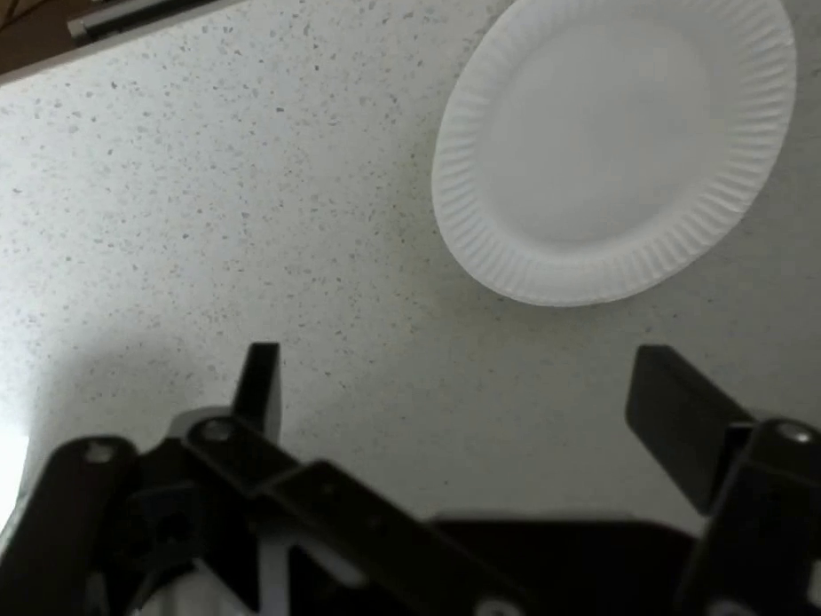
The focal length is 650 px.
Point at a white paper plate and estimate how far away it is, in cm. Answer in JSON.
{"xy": [602, 155], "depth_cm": 40.3}
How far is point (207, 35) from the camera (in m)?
0.340
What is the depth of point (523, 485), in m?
0.568
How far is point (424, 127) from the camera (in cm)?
38.1
